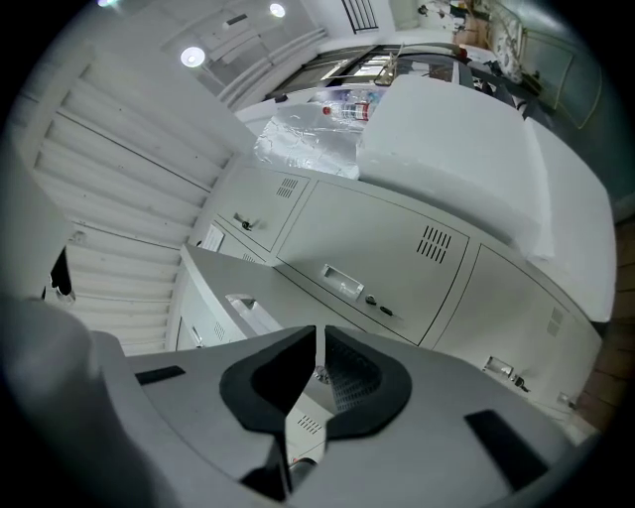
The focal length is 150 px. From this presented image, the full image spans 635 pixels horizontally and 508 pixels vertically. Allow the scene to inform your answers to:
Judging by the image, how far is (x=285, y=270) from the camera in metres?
0.404

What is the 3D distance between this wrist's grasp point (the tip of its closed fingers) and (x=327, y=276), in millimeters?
250

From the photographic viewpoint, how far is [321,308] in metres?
0.329

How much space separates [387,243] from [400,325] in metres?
0.179

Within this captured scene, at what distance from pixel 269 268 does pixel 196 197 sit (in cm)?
158.5

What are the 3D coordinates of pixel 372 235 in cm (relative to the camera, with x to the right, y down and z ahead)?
(12.0, -4.2, 33.3)

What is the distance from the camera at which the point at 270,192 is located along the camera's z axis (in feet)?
1.608

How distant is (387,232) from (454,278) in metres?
0.177

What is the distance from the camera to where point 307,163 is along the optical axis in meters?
0.474

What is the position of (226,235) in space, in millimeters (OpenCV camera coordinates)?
(-376, -73, 545)

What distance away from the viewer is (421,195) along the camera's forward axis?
1.062 ft

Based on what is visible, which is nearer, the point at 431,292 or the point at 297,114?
the point at 431,292

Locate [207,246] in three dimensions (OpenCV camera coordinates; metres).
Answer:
(-0.511, -0.033, 0.590)

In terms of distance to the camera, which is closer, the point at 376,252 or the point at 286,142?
the point at 376,252

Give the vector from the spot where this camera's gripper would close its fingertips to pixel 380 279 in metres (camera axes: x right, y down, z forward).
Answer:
(0.137, 0.002, 0.203)

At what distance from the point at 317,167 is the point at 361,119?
0.240 m

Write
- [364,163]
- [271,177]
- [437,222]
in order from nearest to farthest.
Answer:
[437,222], [364,163], [271,177]

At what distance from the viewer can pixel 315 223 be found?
0.396 meters

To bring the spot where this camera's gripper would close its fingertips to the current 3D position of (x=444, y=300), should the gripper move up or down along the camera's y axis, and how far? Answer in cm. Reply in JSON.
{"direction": "down", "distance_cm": 4.2}

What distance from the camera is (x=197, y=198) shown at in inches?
50.44

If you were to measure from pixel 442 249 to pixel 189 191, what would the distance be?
192.7cm

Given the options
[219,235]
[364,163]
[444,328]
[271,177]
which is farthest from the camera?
[219,235]

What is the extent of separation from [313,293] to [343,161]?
398 mm

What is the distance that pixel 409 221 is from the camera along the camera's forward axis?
0.306 meters

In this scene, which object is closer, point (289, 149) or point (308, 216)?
point (308, 216)

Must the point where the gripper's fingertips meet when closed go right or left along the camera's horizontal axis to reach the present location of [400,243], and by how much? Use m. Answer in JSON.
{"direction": "right", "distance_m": 0.182}

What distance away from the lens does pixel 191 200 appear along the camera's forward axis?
1234 millimetres
